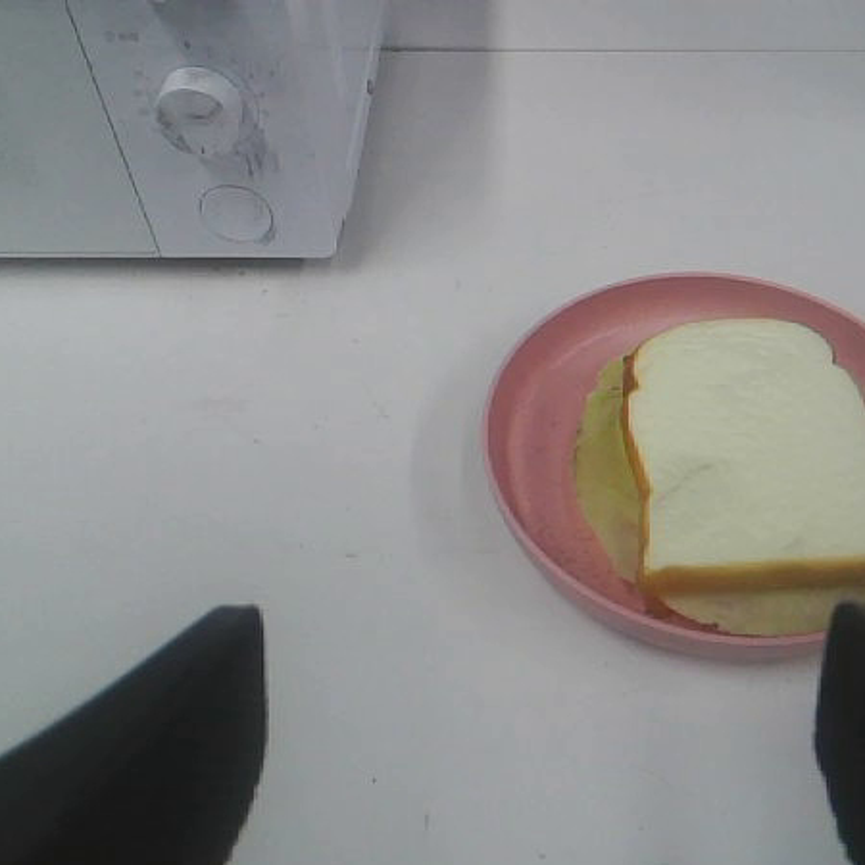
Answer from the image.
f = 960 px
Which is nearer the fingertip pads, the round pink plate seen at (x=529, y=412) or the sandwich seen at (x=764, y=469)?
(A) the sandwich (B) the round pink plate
(A) the sandwich
